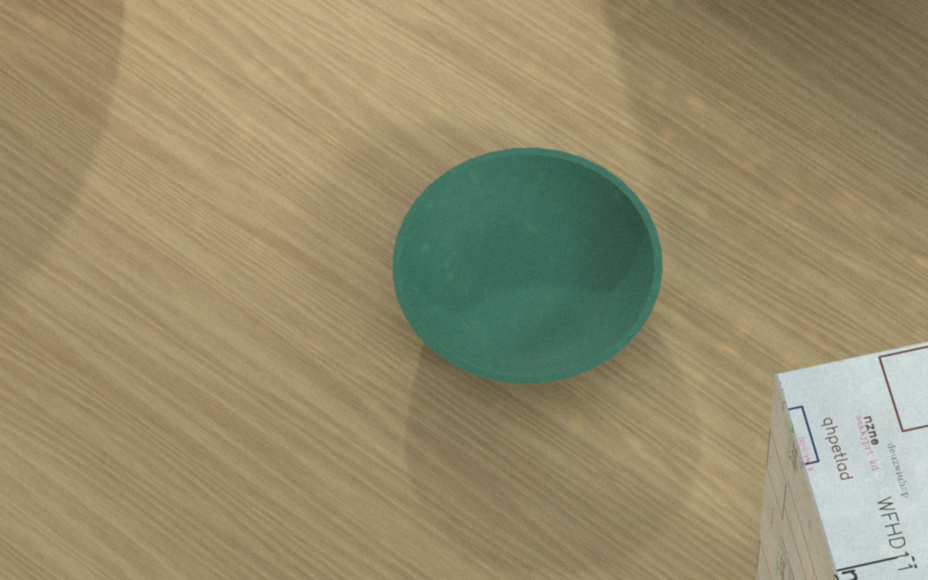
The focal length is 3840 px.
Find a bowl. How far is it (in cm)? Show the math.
Position in the image: (527, 265)
Edge pixels: (392, 270), (662, 261)
Apparent span = sqrt((662 - 392)^2 + (270 - 261)^2) = 270 px
True span: about 9.6 cm
Depth = focal length * true span / apparent span = 3840 * 9.6 / 270 = 136.5 cm
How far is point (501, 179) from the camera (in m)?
1.388
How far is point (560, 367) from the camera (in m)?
1.352
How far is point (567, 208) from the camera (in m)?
1.388
